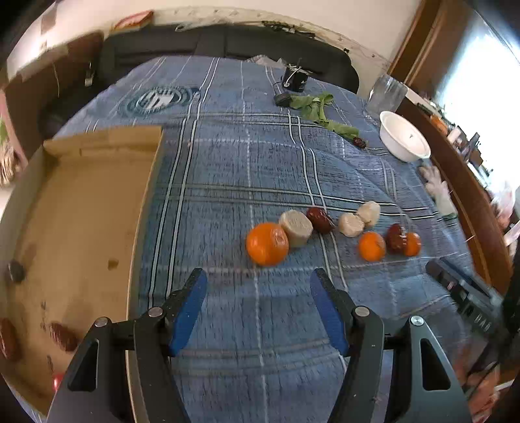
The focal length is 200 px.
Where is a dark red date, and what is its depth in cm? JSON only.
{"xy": [320, 220], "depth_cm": 19.1}
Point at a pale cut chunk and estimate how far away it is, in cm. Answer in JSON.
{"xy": [296, 227], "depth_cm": 17.0}
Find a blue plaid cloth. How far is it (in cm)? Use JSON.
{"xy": [247, 169], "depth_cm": 22.4}
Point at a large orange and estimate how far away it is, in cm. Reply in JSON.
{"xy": [267, 243], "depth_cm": 15.0}
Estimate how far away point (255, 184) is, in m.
0.21
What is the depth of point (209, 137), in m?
0.23
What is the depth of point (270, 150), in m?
0.23
